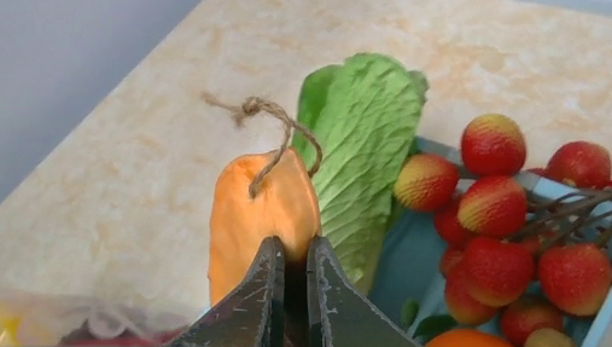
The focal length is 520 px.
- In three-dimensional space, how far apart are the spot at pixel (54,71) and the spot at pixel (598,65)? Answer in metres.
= 0.667
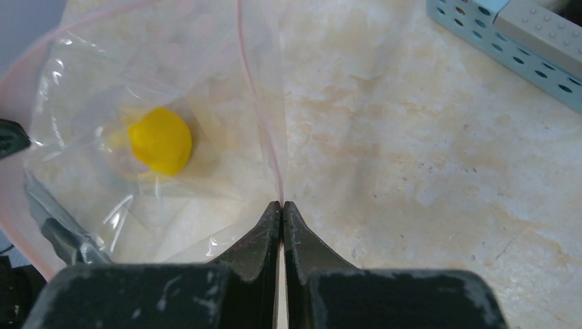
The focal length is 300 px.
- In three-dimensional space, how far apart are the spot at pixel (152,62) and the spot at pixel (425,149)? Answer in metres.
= 0.312
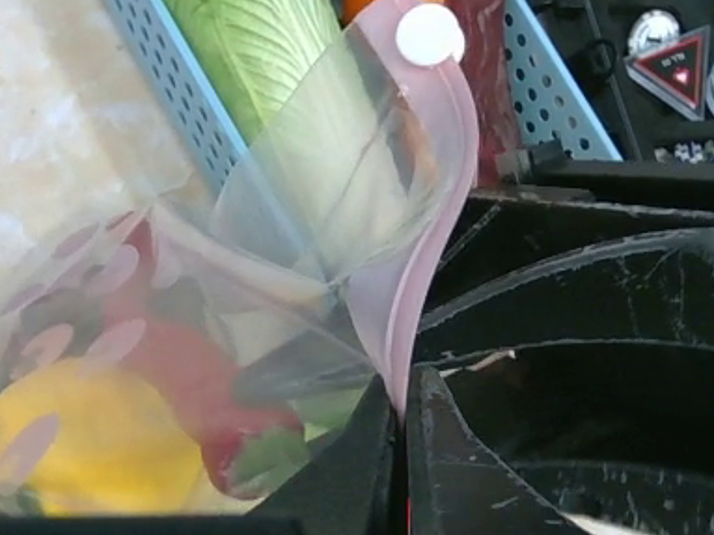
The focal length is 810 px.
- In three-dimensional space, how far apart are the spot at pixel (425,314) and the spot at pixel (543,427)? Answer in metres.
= 0.038
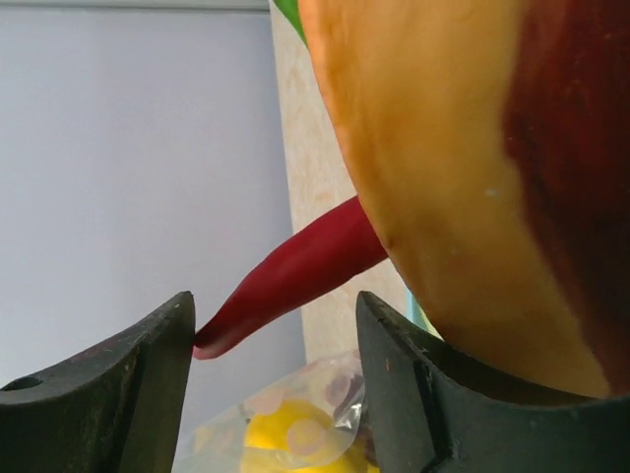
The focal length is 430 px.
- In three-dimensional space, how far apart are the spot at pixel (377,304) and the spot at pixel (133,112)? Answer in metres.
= 0.648
